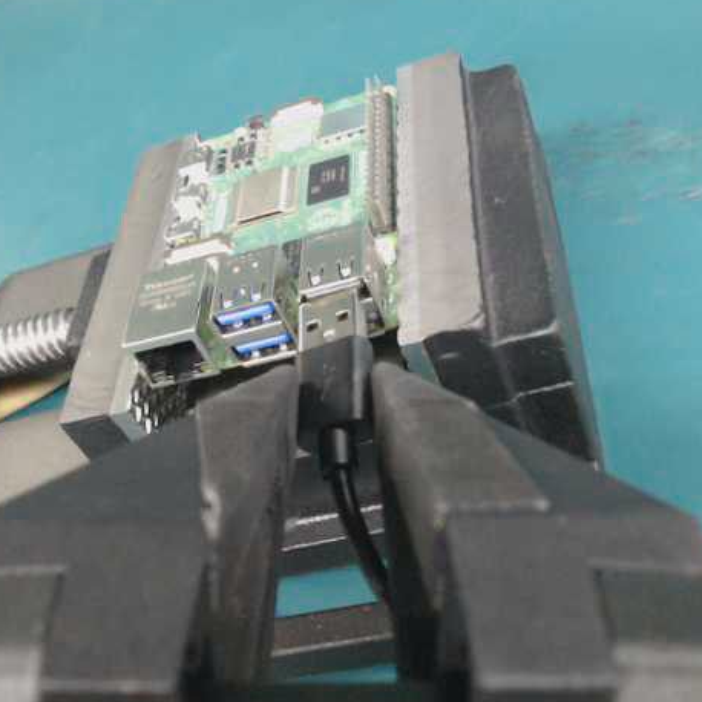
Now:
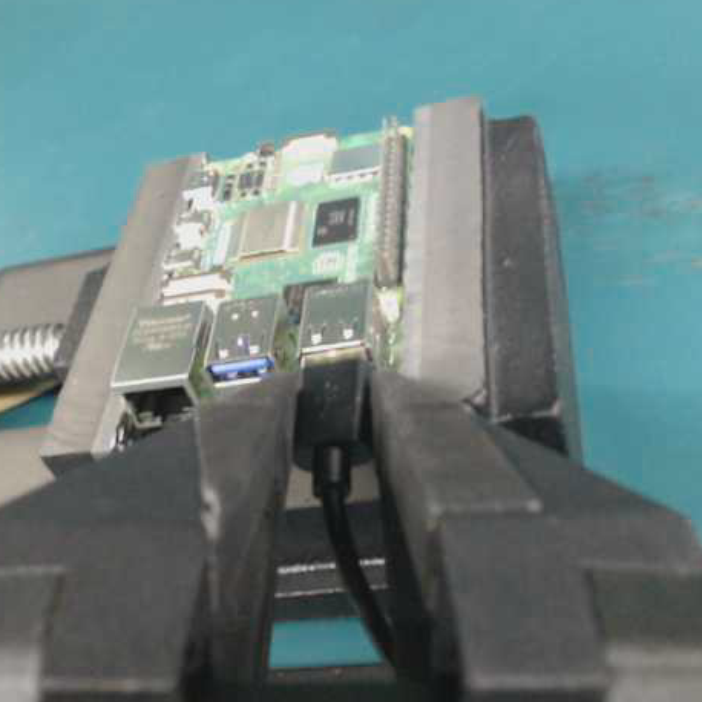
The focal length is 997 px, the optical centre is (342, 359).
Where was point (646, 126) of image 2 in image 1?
[626, 74]
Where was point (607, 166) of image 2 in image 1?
[592, 115]
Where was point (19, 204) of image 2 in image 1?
[22, 215]
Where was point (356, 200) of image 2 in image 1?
[346, 158]
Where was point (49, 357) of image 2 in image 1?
[62, 340]
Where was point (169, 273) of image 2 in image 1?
[171, 244]
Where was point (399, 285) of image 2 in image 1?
[393, 230]
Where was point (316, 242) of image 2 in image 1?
[310, 201]
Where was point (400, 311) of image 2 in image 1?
[396, 253]
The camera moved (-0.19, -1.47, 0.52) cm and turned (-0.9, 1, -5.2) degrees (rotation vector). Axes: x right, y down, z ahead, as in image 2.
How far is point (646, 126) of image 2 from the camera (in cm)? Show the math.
Match in image 1: (626, 74)
Lens distortion: small
Without the rotation = (626, 74) rotated by (0.9, -1, 5.2) degrees = (634, 85)
Parallax in y = 85 - 126 = -41 px
Pixels from centre = 85 - 359 = -274 px
Depth = (focal length * move down - pixels from centre * move ahead) / parallax = (997 * (-1.47) - (-274) * 0.52) / (-41) = (-1465.59 - (-142.48)) / (-41) = -1323.11 / (-41) = 32.3 cm
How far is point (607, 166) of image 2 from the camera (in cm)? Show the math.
Match in image 1: (592, 115)
Lens distortion: small
Without the rotation = (592, 115) rotated by (0.9, -1, 5.2) degrees = (596, 122)
Parallax in y = 122 - 166 = -44 px
Pixels from centre = 122 - 359 = -237 px
Depth = (focal length * move down - pixels from centre * move ahead) / parallax = (997 * (-1.47) - (-237) * 0.52) / (-44) = (-1465.59 - (-123.24)) / (-44) = -1342.35 / (-44) = 30.5 cm
